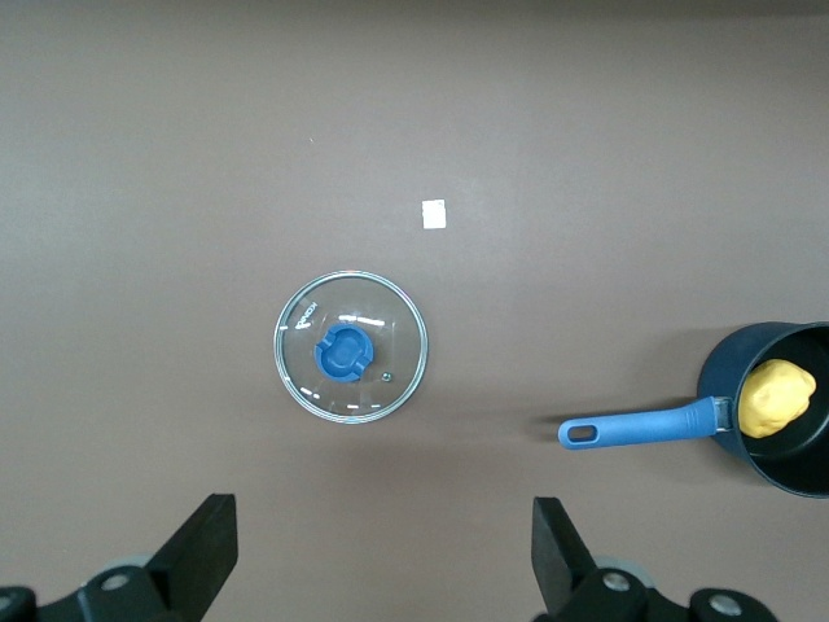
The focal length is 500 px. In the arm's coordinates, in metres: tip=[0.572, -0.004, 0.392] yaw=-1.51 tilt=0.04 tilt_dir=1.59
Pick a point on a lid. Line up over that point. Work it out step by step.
Lid: at (382, 376)
Spot straight below the gripper: (423, 341)
Offset right in the picture ≈ -0.047 m
Offset up in the picture ≈ -0.038 m
Picture right, in the arm's axes = (cos(yaw), sin(yaw)) = (cos(-1.51), sin(-1.51)) = (0.061, -0.998)
Picture up, in the arm's axes = (-sin(yaw), cos(yaw)) = (0.998, 0.061)
Move = offset right × picture right + offset up × picture up = -0.047 × (0.061, -0.998) + (-0.038) × (0.998, 0.061) = (-0.041, 0.045) m
New position = tip + move = (0.572, -0.004) + (-0.041, 0.045) = (0.531, 0.041) m
Length of the move = √((-0.041)² + 0.045²) = 0.061 m
Already lined up (within 0.02 m)? 0.061 ≥ 0.02, so no
